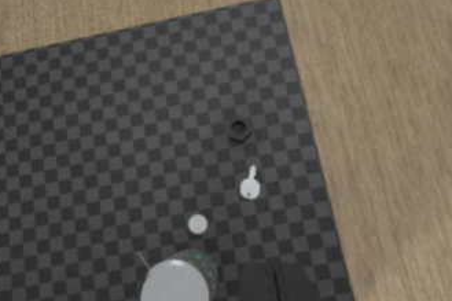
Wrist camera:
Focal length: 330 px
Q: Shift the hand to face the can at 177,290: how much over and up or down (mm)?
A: 65 mm to the left and 164 mm down
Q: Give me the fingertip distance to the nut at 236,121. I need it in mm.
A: 362 mm
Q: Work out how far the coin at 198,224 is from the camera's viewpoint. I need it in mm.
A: 450 mm
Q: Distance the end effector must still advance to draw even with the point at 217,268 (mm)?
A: 276 mm
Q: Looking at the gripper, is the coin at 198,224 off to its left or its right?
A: left
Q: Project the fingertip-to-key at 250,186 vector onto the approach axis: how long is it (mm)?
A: 325 mm
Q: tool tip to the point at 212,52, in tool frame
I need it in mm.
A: 41 mm to the left, 59 mm up and 431 mm forward
